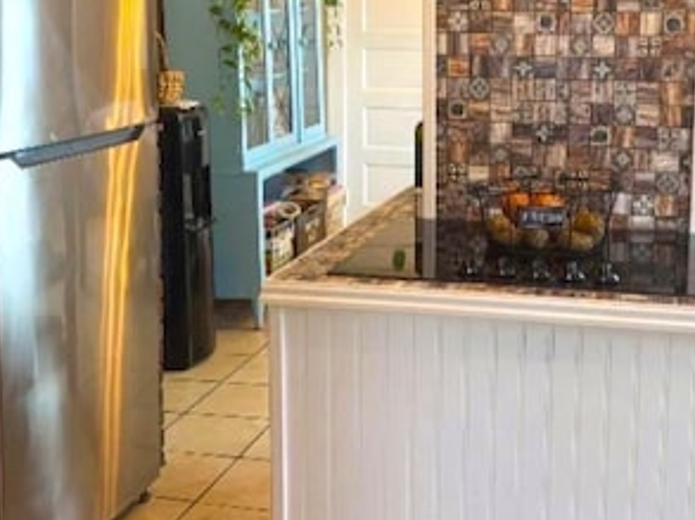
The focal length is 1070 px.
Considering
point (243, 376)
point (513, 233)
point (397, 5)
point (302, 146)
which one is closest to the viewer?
point (513, 233)

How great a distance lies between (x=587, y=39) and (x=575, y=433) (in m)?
0.87

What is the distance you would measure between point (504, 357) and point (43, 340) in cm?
126

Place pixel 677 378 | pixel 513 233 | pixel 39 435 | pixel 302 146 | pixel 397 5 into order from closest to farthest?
1. pixel 677 378
2. pixel 513 233
3. pixel 39 435
4. pixel 302 146
5. pixel 397 5

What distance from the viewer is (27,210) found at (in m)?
2.53

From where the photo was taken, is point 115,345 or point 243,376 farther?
point 243,376

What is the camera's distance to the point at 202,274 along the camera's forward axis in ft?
13.9

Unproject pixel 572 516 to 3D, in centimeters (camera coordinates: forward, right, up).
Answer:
(189, 40, -45)

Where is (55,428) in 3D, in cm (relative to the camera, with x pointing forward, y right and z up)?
(274, -70, -40)

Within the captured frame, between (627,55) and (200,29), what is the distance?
2.36 metres

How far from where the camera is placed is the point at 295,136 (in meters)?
4.91

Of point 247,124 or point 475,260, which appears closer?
point 475,260

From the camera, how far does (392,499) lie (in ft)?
6.52

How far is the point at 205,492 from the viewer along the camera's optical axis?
329 cm

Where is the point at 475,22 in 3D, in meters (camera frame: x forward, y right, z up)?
(2.30, 0.28, 0.52)

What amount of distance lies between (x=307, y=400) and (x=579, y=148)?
82cm

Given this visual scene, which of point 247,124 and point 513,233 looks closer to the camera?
point 513,233

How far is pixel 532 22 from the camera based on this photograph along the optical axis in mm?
2265

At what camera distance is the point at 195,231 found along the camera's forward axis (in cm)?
415

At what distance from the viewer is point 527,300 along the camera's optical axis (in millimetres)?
1817

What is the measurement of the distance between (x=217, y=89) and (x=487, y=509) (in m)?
2.71

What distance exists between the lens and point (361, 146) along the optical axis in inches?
252

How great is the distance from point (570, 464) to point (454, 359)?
270mm
